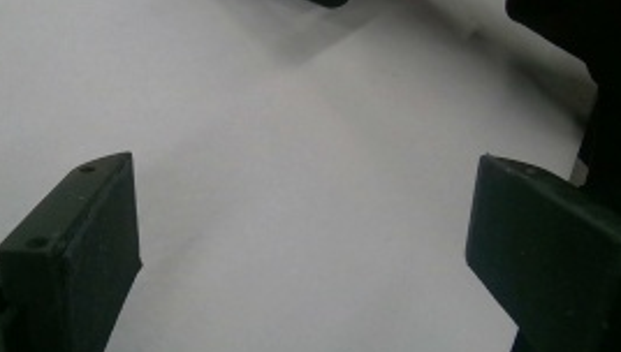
**Tell me the distance from the viewpoint to pixel (5, 63). Give it in mm.**
155

**Tell me how far it is between pixel (184, 283) and pixel (172, 295). Give it in mm.**
5

**Not the pixel distance, the real one: how far is pixel (557, 100) from pixel (557, 295) in mm?**
298

**Distance, pixel (8, 45) to pixel (5, 63) in mm?**
8

**How far back from the lens is pixel (184, 283) in mm?**
154

**Less than 200 millimeters between the lens and pixel (557, 100)? Yes or no?**
No

**Which of pixel (8, 45) and pixel (557, 295) is at the front, depth-wise?**
pixel (557, 295)

